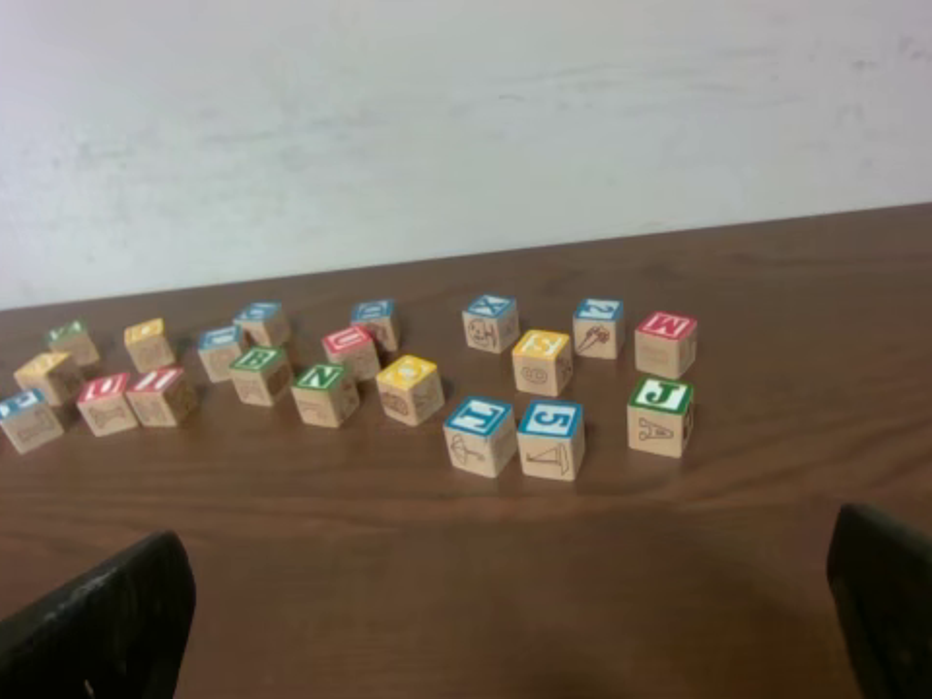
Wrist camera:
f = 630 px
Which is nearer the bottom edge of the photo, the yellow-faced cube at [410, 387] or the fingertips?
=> the fingertips
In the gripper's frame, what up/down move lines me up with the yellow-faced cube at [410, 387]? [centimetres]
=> down: 11.1
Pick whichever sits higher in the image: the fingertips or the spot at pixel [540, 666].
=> the fingertips
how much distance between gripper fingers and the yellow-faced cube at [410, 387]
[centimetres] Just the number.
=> 29.5
